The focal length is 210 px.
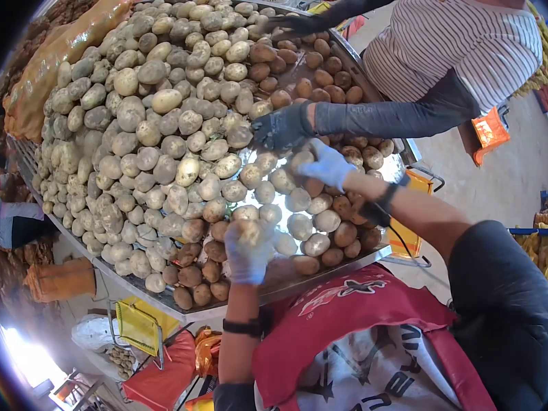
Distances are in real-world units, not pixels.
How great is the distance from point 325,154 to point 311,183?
11.6 cm

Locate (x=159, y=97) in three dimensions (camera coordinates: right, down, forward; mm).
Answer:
(-269, -246, 386)

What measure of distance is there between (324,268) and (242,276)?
0.754ft

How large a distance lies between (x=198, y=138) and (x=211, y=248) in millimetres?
250

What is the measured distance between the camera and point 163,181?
42.6cm

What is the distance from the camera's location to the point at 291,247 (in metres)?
0.480

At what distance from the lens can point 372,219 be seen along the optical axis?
41.4 cm

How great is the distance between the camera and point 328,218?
1.545 ft

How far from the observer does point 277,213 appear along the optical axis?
47.9 cm

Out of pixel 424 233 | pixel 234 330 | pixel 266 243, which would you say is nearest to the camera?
pixel 424 233

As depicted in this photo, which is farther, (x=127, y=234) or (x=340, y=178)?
(x=127, y=234)

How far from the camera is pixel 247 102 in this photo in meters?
0.470

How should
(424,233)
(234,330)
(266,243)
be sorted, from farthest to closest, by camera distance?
(266,243)
(234,330)
(424,233)

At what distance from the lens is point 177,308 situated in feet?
1.499

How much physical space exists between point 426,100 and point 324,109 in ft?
0.629

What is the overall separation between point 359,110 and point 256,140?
0.223m

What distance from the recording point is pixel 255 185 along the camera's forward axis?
452 mm

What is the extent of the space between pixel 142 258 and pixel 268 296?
1.106 ft

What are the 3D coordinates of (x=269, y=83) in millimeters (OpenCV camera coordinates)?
(-17, -323, 491)

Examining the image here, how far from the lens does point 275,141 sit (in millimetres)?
423

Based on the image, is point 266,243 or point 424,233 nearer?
point 424,233

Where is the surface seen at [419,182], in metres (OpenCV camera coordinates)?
(0.487, -0.078, 0.583)
